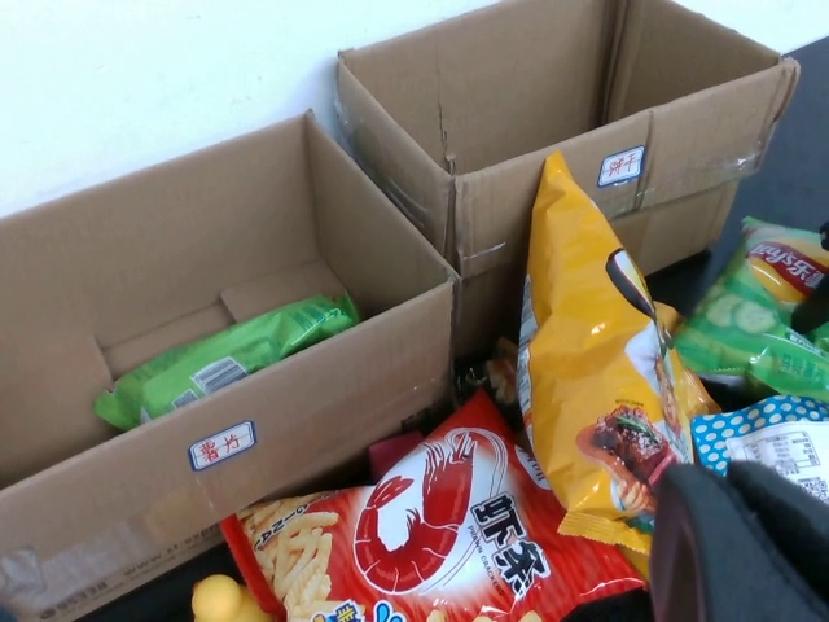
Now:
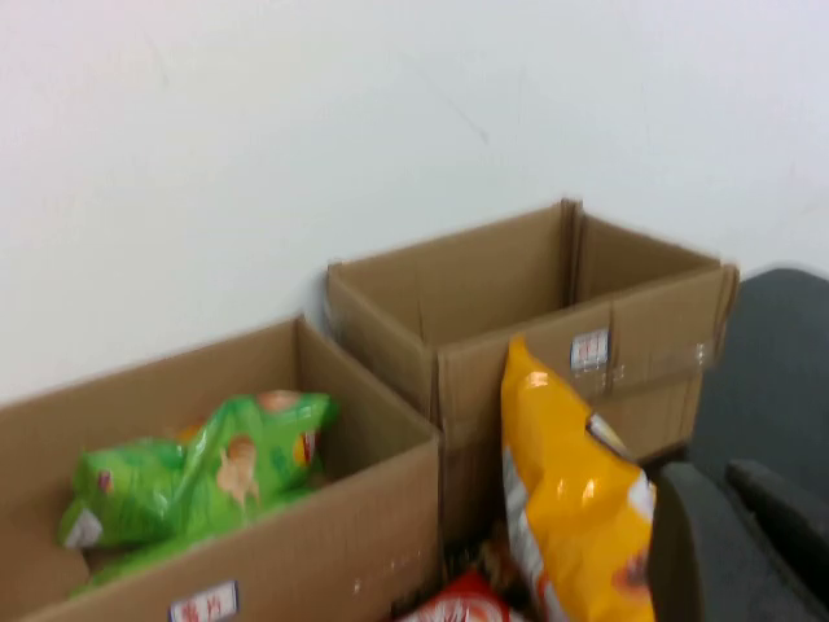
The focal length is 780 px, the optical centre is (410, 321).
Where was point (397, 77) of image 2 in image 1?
out of view
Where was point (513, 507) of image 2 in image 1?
[524, 337]
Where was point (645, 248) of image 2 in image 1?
[698, 32]
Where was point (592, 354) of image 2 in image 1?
[623, 171]
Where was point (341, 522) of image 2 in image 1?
[353, 362]
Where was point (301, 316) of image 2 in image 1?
[309, 115]
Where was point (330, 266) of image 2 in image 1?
[341, 53]
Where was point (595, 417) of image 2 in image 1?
[617, 254]
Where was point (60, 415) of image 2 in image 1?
[63, 229]
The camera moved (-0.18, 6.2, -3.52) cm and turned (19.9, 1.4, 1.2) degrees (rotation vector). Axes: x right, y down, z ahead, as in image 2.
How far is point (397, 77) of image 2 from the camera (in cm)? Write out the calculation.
Same point in image 1: out of view, so can't triangulate
Estimated depth ≈ 64.0 cm
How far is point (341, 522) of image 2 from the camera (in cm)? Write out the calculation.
Same point in image 1: (353, 362)
Lens distortion: small
Corrected for the turn = (353, 362) rotated by (-19.9, -1.4, -1.2) degrees = (332, 653)
Disparity in y = 653 − 522 = 131 px
Pixels from centre = 653 − 321 = 332 px
Depth = (focal length × move down − pixels from centre × move ahead) / disparity = (780 × 6.2 − 332 × (-3.52)) / 131 = (4836 − (-1168.64)) / 131 = 6004.64 / 131 = 45.8 cm
